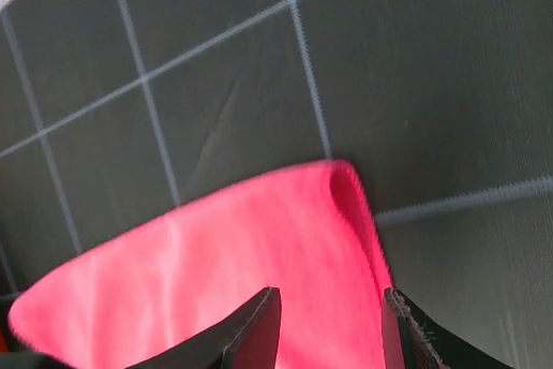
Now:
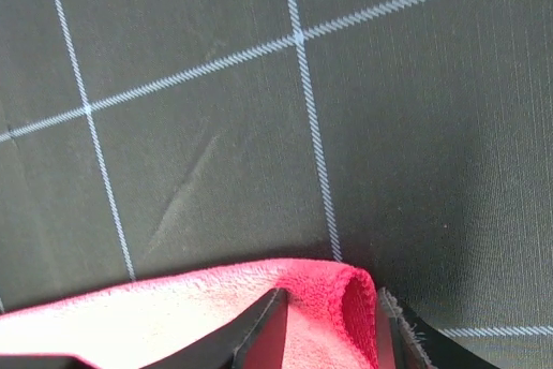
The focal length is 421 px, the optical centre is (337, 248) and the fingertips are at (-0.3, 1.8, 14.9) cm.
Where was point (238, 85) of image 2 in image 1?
[251, 42]
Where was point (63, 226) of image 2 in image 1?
[126, 173]
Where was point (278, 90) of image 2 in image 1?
[280, 41]
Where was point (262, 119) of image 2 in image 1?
[270, 65]
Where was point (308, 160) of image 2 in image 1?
[305, 89]
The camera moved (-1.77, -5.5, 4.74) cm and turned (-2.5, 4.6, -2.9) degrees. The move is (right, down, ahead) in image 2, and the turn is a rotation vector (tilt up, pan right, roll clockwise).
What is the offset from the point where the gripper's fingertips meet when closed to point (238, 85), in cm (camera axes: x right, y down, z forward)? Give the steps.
In image 1: (251, 42)
Lens distortion: small
Corrected for the turn = (251, 42) rotated by (2.5, -4.6, 2.9) degrees = (224, 9)
Disparity in y = 9 − 85 = -76 px
Pixels from centre = 9 − 248 = -239 px
Depth = (focal length × move down − pixels from centre × move ahead) / disparity = (421 × (-5.5) − (-239) × 4.74) / (-76) = (-2315.5 − (-1132.86)) / (-76) = -1182.64 / (-76) = 15.6 cm
Right of the camera = (x − centre x) × depth / focal length = (238 − 337) × 15.6 / 421 = -3.7 cm
Down from the camera = (y − centre y) × depth / focal length = (85 − 248) × 15.6 / 421 = -6.0 cm
From the fingertips = (right, down, depth) − fingertips = (-3.7, -6.0, 15.6) − (-0.3, 1.8, 14.9) = (-3.4, -7.8, 0.7) cm
Between the fingers? no
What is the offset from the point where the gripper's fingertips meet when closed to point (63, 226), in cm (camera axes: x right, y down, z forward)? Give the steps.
In image 1: (126, 173)
Lens distortion: small
Corrected for the turn = (126, 173) rotated by (2.5, -4.6, 2.9) degrees = (84, 138)
Disparity in y = 138 − 226 = -88 px
Pixels from centre = 138 − 248 = -110 px
Depth = (focal length × move down − pixels from centre × move ahead) / disparity = (421 × (-5.5) − (-110) × 4.74) / (-88) = (-2315.5 − (-521.4)) / (-88) = -1794.1 / (-88) = 20.4 cm
Right of the camera ≈ -13.4 cm
Down from the camera ≈ -1.1 cm
From the fingertips = (right, down, depth) − fingertips = (-13.4, -1.1, 20.4) − (-0.3, 1.8, 14.9) = (-13.1, -2.9, 5.5) cm
Between the fingers? no
